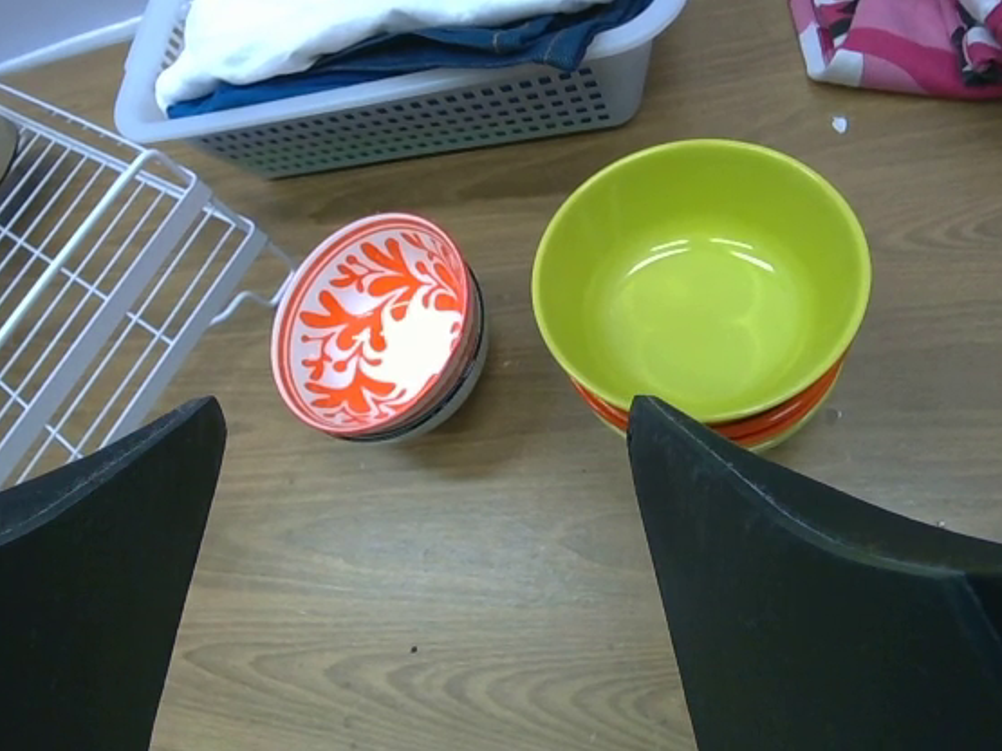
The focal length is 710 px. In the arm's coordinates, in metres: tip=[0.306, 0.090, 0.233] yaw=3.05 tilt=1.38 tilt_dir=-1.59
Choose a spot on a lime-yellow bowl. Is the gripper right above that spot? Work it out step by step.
Lime-yellow bowl: at (705, 268)
Going straight down, the gripper lands at: (608, 571)
Error right in the image ≈ 0.066 m
Error up in the image ≈ 0.101 m
Image right, in the arm's axes = (cos(yaw), sin(yaw)) = (cos(3.05), sin(3.05)) = (-0.996, 0.091)
Image up, in the arm's axes = (-sin(yaw), cos(yaw)) = (-0.091, -0.996)
Move = error right · image right + error up · image up = 0.066 · (-0.996, 0.091) + 0.101 · (-0.091, -0.996) = (-0.075, -0.095) m
Goal = tip + move = (0.306, 0.090) + (-0.075, -0.095) = (0.231, -0.005) m
Length of the move = √((-0.075)² + (-0.095)²) = 0.121 m
Lined up (within 0.02 m)? 0.121 ≥ 0.02, so no
